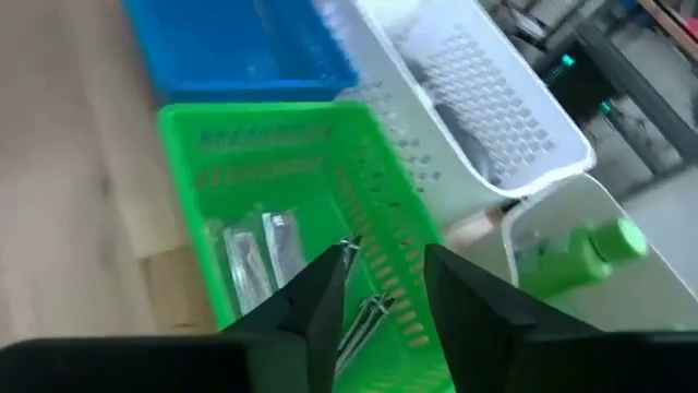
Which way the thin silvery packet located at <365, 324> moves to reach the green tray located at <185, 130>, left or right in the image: left.
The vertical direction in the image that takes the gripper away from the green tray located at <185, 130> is down.
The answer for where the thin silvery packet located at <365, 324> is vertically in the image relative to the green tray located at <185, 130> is down.
